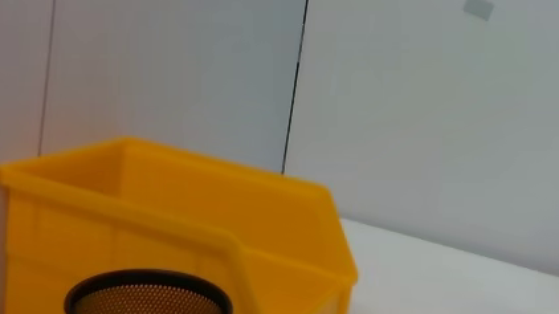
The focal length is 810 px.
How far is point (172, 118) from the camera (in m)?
0.728
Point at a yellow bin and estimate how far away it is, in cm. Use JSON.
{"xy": [143, 213], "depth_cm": 49.5}
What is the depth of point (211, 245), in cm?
48.0
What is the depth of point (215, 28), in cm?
76.4
